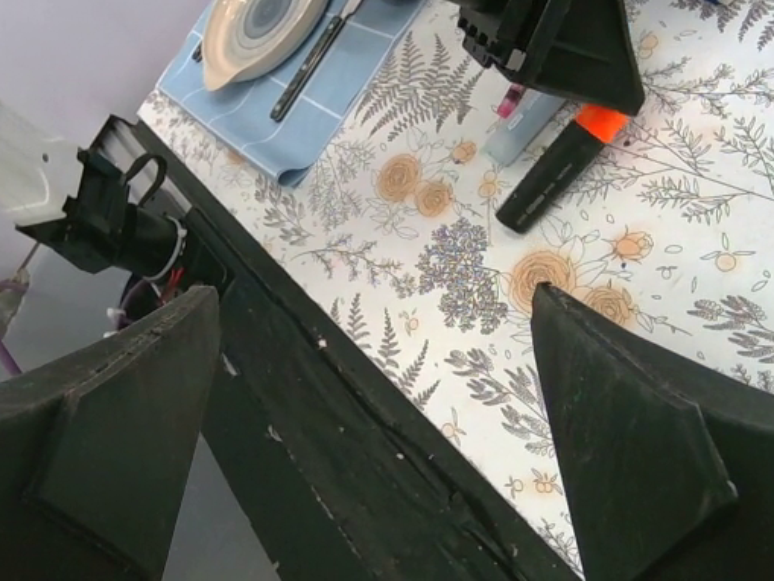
From the look of it, the bright orange cap at x=599, y=120 is 33.7 cm from the camera.
With respect to the gripper tips, the lateral displacement of the bright orange cap at x=599, y=120 is 12.4 cm right.
